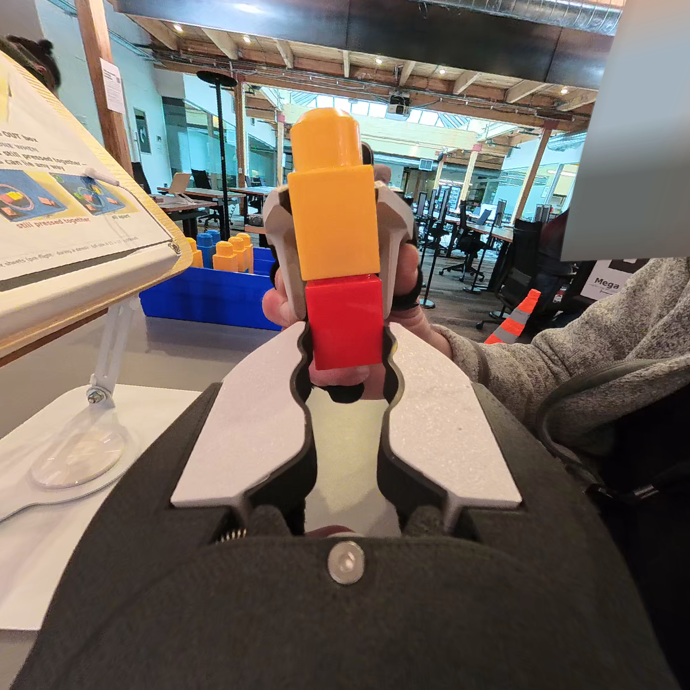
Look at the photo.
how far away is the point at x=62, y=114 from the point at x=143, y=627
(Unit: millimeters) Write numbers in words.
Four hundred twenty-one millimetres.
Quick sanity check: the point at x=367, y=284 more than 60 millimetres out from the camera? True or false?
True.
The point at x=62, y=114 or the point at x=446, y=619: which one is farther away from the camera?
The point at x=62, y=114.
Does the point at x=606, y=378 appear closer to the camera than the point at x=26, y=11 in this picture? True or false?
True.
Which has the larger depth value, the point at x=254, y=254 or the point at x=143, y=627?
The point at x=254, y=254.
